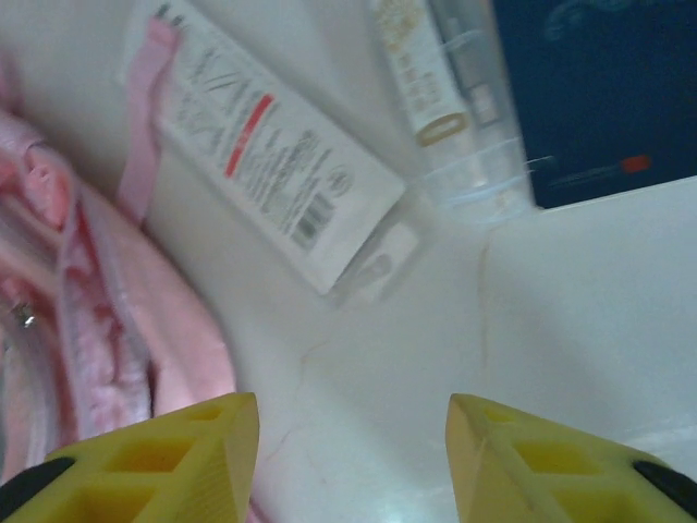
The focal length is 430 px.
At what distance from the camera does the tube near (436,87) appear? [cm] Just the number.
17.4
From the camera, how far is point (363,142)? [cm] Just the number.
20.9
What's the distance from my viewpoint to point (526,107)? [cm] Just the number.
16.3
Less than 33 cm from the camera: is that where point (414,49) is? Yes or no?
Yes.
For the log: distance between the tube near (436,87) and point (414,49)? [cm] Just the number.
1.9
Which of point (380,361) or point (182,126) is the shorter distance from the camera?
point (380,361)
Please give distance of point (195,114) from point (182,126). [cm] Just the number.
1.3
